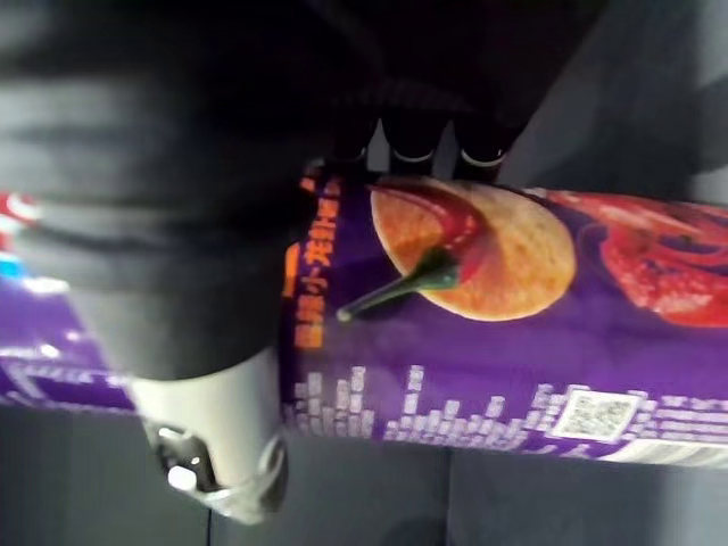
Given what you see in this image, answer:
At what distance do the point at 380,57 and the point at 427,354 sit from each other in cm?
6.0

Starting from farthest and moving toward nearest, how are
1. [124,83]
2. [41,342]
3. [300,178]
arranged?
1. [41,342]
2. [300,178]
3. [124,83]

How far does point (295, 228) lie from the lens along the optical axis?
0.058 meters

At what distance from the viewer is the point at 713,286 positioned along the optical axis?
8.6 centimetres

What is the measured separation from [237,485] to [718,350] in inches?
4.69

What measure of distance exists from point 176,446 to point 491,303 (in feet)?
0.253

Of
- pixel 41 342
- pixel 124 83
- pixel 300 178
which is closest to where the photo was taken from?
pixel 124 83

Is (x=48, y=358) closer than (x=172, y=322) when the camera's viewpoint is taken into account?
No

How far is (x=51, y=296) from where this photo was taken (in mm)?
78

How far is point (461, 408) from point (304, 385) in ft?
0.126

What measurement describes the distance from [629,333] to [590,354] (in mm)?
11

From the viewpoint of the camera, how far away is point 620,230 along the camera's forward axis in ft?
0.301

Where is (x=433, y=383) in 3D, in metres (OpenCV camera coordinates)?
(0.019, 0.023, 0.081)

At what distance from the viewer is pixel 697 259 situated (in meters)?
0.088

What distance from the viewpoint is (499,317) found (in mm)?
82

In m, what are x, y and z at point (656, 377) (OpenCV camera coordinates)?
(0.072, 0.022, 0.081)

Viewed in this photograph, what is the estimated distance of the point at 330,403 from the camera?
0.085 meters

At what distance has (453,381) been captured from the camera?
8.1 centimetres

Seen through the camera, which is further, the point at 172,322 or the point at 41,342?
the point at 41,342

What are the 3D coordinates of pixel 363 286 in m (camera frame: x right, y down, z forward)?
(0.002, 0.000, 0.082)

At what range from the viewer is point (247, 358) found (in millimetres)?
67

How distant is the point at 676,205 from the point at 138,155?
137 millimetres
